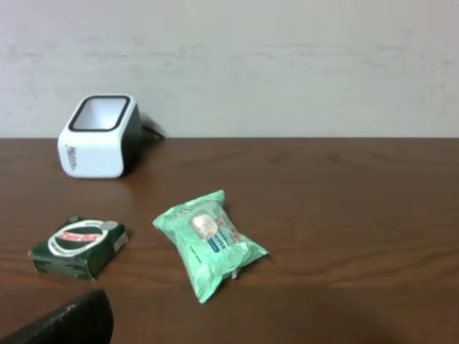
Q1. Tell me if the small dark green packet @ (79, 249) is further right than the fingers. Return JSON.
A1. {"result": false}

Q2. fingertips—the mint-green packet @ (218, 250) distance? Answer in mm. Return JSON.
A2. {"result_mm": 227}

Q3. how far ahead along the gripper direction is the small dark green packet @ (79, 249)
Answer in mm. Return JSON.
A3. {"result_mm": 196}

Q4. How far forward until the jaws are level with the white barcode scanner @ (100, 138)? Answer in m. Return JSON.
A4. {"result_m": 0.373}

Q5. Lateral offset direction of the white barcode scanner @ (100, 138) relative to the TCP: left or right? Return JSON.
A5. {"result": "left"}

